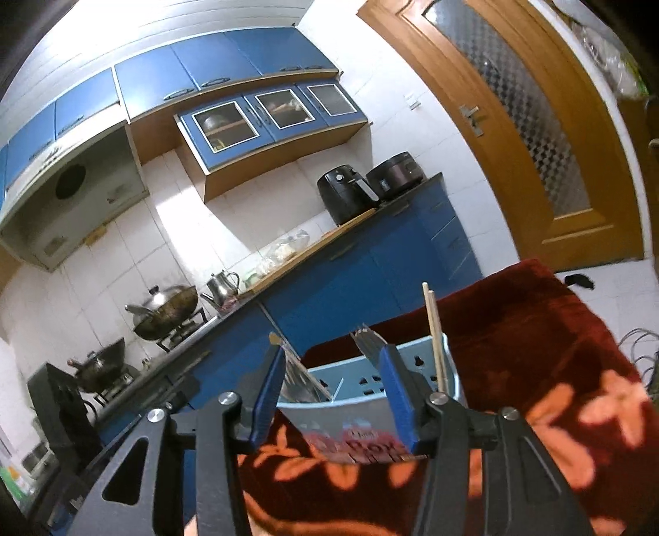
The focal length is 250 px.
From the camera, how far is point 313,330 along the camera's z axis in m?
0.841

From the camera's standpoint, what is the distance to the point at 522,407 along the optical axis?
18.7 cm

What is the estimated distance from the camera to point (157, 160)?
40.61 inches

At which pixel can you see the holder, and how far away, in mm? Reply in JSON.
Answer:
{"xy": [354, 373], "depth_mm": 267}

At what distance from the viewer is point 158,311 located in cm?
69.9

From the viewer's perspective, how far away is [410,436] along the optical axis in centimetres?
6.7

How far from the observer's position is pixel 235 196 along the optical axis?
1242 mm

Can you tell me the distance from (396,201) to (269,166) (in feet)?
2.405

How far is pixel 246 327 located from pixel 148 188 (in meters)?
0.993

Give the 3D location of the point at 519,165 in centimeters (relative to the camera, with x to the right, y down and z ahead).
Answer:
(94.8, -60.3, 89.3)

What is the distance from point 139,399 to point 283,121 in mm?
1344

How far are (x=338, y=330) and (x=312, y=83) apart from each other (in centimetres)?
145.8

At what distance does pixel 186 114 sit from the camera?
2.753 feet

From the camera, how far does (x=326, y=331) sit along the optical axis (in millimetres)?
864

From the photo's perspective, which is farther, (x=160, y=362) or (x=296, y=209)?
(x=296, y=209)

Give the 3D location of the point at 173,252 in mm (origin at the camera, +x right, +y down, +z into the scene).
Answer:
(-775, -166, 1067)

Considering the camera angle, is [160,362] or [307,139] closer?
[160,362]

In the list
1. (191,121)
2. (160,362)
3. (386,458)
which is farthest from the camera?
(191,121)
